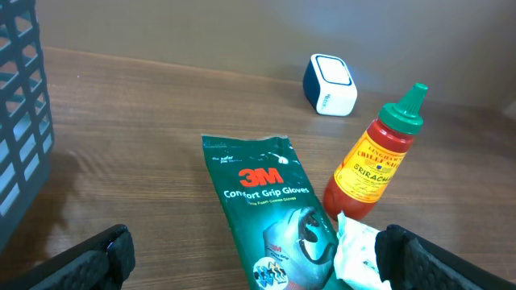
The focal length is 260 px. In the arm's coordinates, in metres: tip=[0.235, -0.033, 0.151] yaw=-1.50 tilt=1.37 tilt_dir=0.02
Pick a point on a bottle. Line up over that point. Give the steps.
Bottle: pixel (359, 181)
Where the gripper would land: below the image
Gap right in the image ≈ 0.144 m
Gap up in the image ≈ 0.158 m
Image right, in the arm's axes = (cos(yaw), sin(yaw)) = (cos(-1.50), sin(-1.50)) = (0.071, -0.997)
Image up, in the arm's axes = (-sin(yaw), cos(yaw)) = (0.997, 0.071)
Move = gap right × image right + gap up × image up = 0.144 × (0.071, -0.997) + 0.158 × (0.997, 0.071) = (0.168, -0.132) m
New position = tip + move = (0.235, -0.033) + (0.168, -0.132) = (0.403, -0.165) m
Distance to move = √(0.168² + (-0.132)²) = 0.214 m
Lined up before the move (within 0.02 m)? 0.214 ≥ 0.02, so no
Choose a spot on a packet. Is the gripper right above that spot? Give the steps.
Packet: pixel (280, 225)
Where the gripper would land: below the image
Gap right in the image ≈ 0.059 m
Gap up in the image ≈ 0.115 m
Image right, in the arm's axes = (cos(yaw), sin(yaw)) = (cos(-1.50), sin(-1.50)) = (0.071, -0.997)
Image up, in the arm's axes = (-sin(yaw), cos(yaw)) = (0.997, 0.071)
Move = gap right × image right + gap up × image up = 0.059 × (0.071, -0.997) + 0.115 × (0.997, 0.071) = (0.119, -0.051) m
New position = tip + move = (0.235, -0.033) + (0.119, -0.051) = (0.354, -0.084) m
Distance to move = √(0.119² + (-0.051)²) = 0.129 m
Lined up (within 0.02 m)? 0.129 ≥ 0.02, so no
